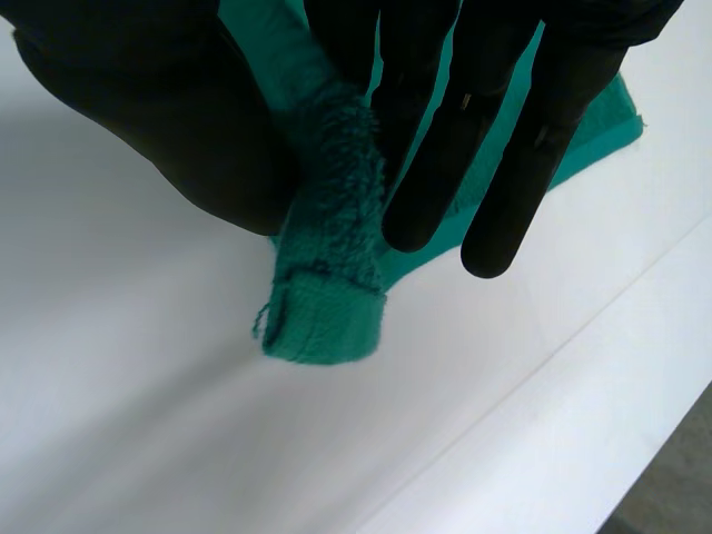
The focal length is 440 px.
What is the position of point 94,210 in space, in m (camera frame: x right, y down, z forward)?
(-0.120, -0.024, 0.202)

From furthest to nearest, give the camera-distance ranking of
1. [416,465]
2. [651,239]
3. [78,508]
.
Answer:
[651,239], [416,465], [78,508]

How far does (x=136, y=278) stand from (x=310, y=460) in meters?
0.140

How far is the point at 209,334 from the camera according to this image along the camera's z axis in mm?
226

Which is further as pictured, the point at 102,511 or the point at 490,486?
the point at 490,486

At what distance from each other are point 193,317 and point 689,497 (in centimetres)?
116.8

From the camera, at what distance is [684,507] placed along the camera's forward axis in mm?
925

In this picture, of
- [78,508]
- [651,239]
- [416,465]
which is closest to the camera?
[78,508]

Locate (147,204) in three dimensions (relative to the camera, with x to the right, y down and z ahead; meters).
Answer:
(-0.098, -0.029, 0.210)

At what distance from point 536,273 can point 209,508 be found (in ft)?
0.798

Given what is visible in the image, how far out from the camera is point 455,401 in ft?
0.930

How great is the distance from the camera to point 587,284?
30.9 centimetres

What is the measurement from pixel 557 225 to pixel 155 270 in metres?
0.248

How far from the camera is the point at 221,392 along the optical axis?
231 mm

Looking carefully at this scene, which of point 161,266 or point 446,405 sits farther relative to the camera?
point 446,405

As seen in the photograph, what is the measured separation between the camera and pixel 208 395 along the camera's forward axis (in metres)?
0.229

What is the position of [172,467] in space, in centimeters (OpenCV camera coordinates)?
(-9.3, 10.6, 22.5)

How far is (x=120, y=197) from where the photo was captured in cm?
20.5

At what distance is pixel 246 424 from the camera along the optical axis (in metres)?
0.238

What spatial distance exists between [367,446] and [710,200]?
1.167 feet

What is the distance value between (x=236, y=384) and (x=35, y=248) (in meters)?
0.114

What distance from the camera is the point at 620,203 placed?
0.316 meters
